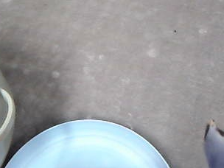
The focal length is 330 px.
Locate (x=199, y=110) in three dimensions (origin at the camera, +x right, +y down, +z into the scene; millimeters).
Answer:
(111, 33, 434)

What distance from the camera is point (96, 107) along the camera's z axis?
0.439 metres

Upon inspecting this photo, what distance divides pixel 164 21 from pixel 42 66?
20.3cm

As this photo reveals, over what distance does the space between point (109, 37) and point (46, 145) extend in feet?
0.657

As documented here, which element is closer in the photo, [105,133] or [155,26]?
[105,133]

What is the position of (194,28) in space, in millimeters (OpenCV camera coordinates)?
(125, -85, 515)

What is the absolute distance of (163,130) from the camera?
41.9 cm

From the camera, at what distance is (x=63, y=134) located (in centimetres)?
39.9

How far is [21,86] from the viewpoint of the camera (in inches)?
18.12

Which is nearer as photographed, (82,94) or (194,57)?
(82,94)

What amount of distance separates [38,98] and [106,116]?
0.321 ft

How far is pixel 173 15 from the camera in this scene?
0.531 meters

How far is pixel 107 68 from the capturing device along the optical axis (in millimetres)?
476

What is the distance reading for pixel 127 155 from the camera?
39.4cm

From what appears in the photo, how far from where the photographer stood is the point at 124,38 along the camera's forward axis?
0.509 m

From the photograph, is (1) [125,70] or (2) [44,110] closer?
(2) [44,110]

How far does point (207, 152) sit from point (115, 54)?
1.204 feet

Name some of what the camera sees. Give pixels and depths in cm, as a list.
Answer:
- dark grey table (143,4): 55.0 cm
